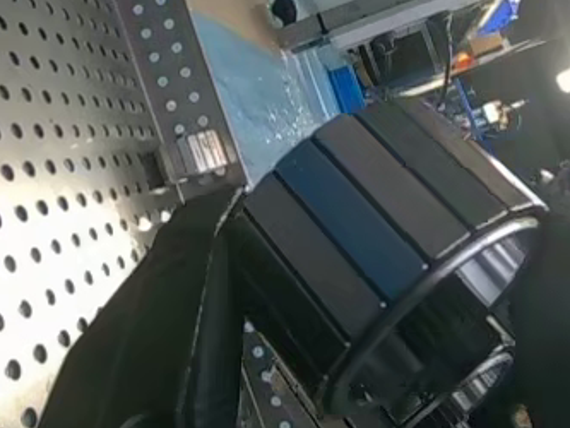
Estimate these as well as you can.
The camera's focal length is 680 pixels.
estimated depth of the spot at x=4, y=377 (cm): 20.1
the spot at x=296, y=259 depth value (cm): 8.4
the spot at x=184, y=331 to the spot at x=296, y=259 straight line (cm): 1.9
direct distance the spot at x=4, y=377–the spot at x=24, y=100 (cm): 10.8
